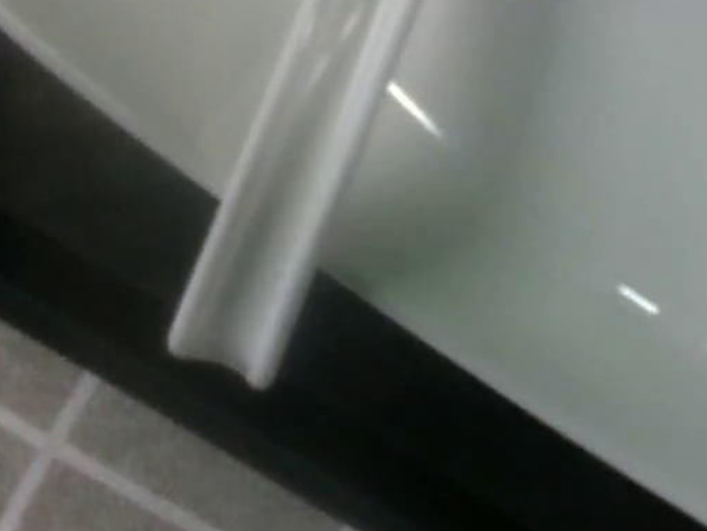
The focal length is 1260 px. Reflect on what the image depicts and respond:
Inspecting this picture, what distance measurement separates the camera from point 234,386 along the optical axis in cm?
20.9

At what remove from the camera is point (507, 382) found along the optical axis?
0.616 feet

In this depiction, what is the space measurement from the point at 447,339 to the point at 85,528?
0.252 ft

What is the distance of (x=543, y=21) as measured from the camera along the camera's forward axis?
185 mm

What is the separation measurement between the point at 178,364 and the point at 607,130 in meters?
0.078

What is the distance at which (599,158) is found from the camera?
0.188 metres

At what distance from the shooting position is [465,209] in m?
0.191

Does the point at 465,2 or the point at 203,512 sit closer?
the point at 465,2

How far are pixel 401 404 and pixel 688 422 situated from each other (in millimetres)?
46

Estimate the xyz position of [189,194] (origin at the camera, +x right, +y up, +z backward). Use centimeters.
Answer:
(-2.5, 1.1, -20.4)

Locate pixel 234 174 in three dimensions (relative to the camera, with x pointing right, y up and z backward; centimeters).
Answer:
(-1.6, 1.3, -18.6)

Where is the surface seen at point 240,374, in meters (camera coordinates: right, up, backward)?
(-0.018, -0.017, -0.209)

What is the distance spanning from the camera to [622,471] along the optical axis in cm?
19.2

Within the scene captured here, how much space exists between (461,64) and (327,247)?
0.110 feet

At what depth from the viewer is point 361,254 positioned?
192 millimetres

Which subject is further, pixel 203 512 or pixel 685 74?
pixel 203 512

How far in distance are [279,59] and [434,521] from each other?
77mm

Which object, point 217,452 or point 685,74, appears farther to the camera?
point 217,452

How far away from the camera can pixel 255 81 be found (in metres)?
0.191

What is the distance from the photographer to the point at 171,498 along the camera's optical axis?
222 mm
